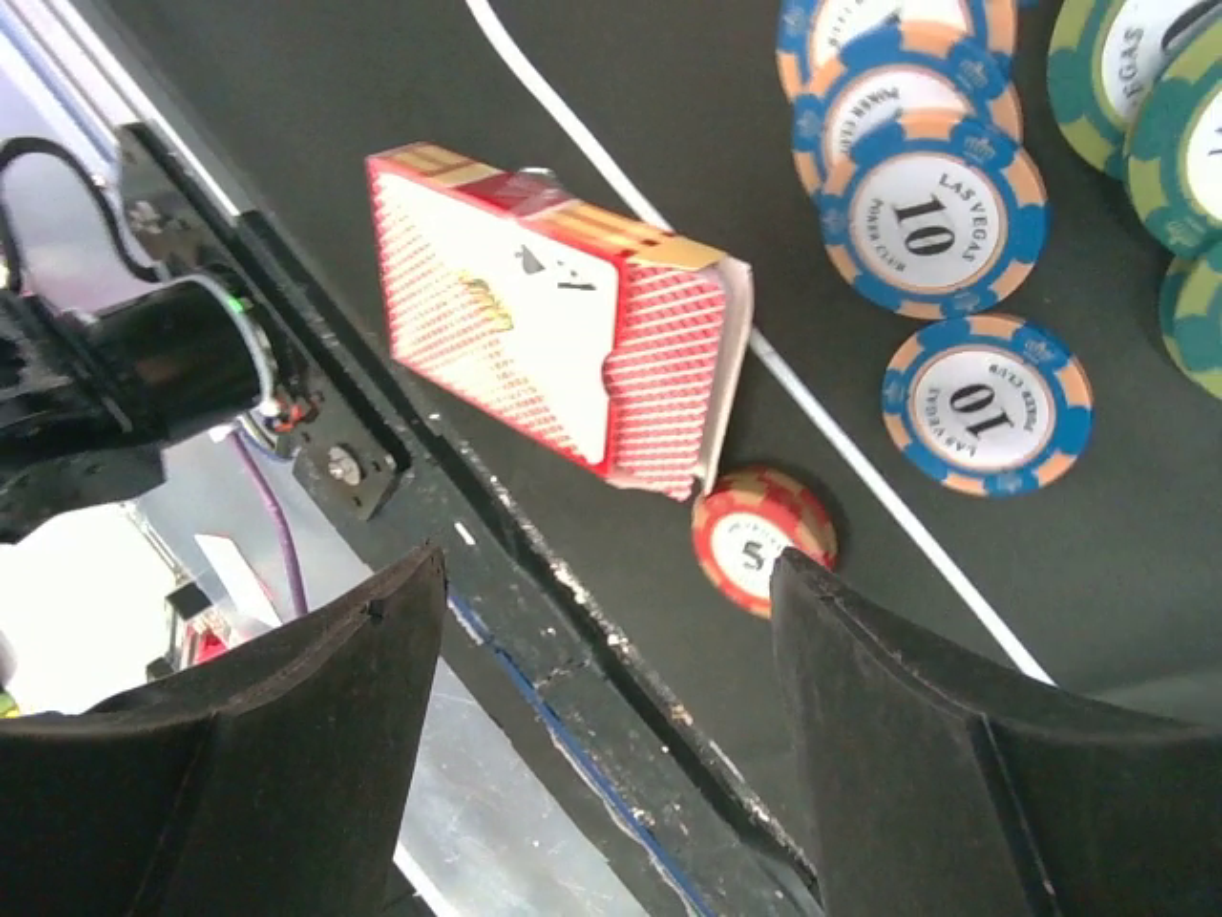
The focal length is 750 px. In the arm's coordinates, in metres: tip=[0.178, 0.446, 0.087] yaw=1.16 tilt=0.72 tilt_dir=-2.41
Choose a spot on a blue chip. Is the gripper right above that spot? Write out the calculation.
Blue chip: at (986, 396)
Going straight down, the gripper lands at: (766, 431)
Gap right in the image ≈ 0.048 m
Gap up in the image ≈ 0.027 m
Image right, in the arm's axes = (cos(yaw), sin(yaw)) = (cos(1.16), sin(1.16)) = (0.399, 0.917)
Image up, in the arm's axes = (-sin(yaw), cos(yaw)) = (-0.917, 0.399)
Move = gap right × image right + gap up × image up = 0.048 × (0.399, 0.917) + 0.027 × (-0.917, 0.399) = (-0.006, 0.055) m
Goal = tip + move = (0.178, 0.446) + (-0.006, 0.055) = (0.172, 0.501) m
Distance to move = √((-0.006)² + 0.055²) = 0.055 m
Lined up (within 0.02 m)? 0.055 ≥ 0.02, so no
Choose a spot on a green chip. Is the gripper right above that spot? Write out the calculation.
Green chip: at (1173, 151)
Going straight down, the gripper lands at: (766, 431)
Gap right in the image ≈ 0.064 m
Gap up in the image ≈ 0.078 m
Image right, in the arm's axes = (cos(yaw), sin(yaw)) = (cos(1.16), sin(1.16)) = (0.399, 0.917)
Image up, in the arm's axes = (-sin(yaw), cos(yaw)) = (-0.917, 0.399)
Move = gap right × image right + gap up × image up = 0.064 × (0.399, 0.917) + 0.078 × (-0.917, 0.399) = (-0.046, 0.090) m
Goal = tip + move = (0.178, 0.446) + (-0.046, 0.090) = (0.132, 0.536) m
Distance to move = √((-0.046)² + 0.090²) = 0.101 m
Lined up (within 0.02 m)? 0.101 ≥ 0.02, so no
